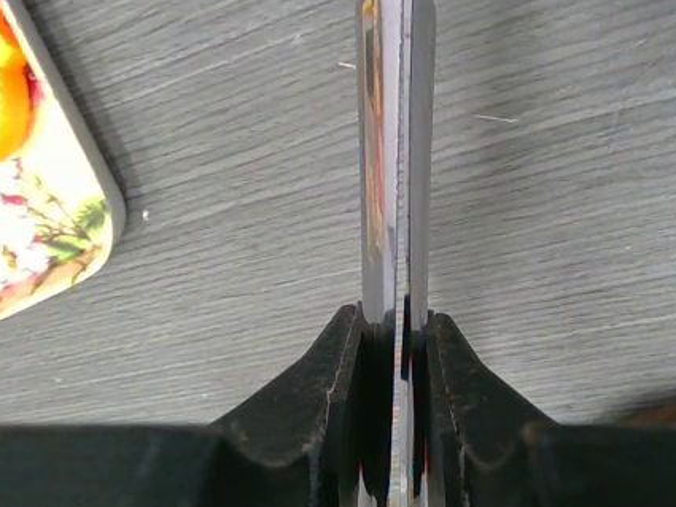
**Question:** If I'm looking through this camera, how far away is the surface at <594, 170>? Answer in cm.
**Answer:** I'd estimate 17.3 cm.

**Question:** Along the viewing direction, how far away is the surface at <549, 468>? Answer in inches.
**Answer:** Roughly 1.3 in.

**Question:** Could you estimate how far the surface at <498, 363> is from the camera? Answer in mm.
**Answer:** Roughly 201 mm from the viewpoint.

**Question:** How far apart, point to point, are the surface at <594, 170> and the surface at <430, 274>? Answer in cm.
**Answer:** I'd say 6.0 cm.

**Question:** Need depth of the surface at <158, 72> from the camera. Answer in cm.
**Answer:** The surface at <158, 72> sits about 21.5 cm away.

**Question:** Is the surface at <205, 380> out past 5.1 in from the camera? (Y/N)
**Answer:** Y.

